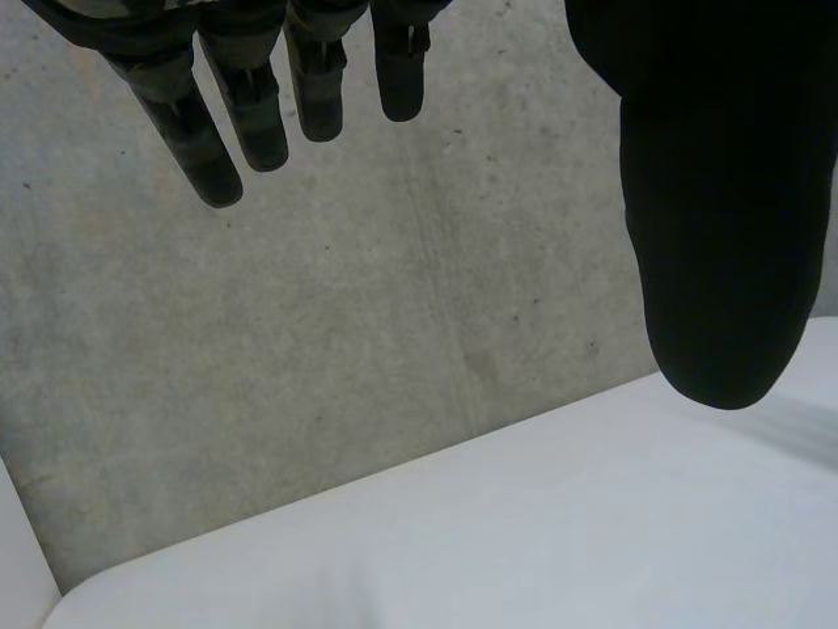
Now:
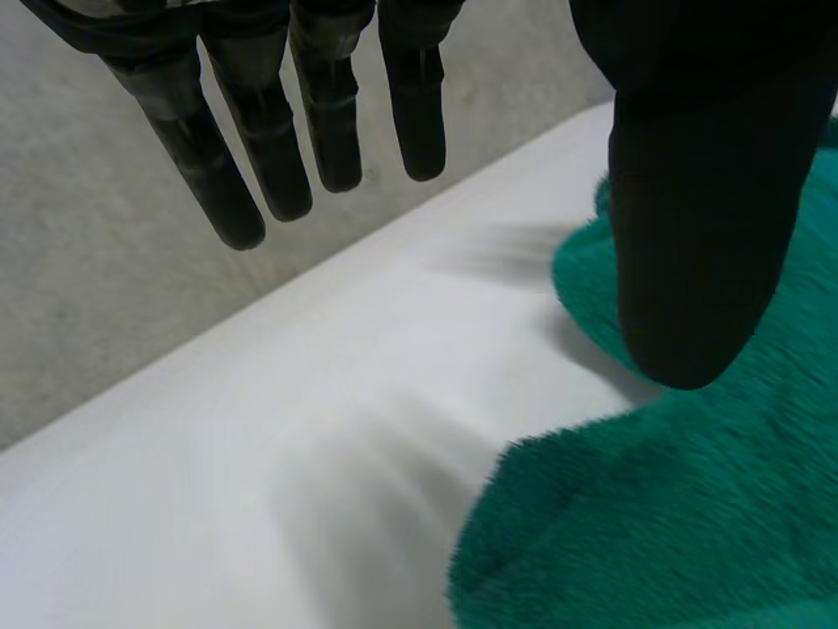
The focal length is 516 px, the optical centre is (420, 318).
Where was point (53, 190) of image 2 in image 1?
[344, 321]
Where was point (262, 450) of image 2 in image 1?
out of view
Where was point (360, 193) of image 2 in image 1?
[577, 362]
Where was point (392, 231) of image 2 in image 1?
[602, 406]
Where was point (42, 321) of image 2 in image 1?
[304, 421]
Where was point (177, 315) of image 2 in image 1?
[401, 438]
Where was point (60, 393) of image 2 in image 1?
[297, 482]
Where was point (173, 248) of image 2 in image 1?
[415, 382]
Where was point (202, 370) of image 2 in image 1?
[428, 507]
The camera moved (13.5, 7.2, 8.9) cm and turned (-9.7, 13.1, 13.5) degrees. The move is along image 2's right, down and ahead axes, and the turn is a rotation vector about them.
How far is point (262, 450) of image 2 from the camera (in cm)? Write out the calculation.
Same point in image 1: out of view, so can't triangulate
Depth ≈ 34.0 cm
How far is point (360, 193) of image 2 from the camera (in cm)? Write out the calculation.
Same point in image 1: (577, 362)
Lens distortion: small
Without the rotation = (577, 362) rotated by (9.7, -13.1, -13.5) degrees = (451, 252)
Parallax in x = 451 - 360 = 91 px
Pixels from centre = 451 - 420 = 31 px
Depth = (focal length × move right - pixels from centre × move ahead) / parallax = (516 × 13.5 - 31 × 8.9) / 91 = (6966 - 275.9) / 91 = 6690.1 / 91 = 73.5 cm
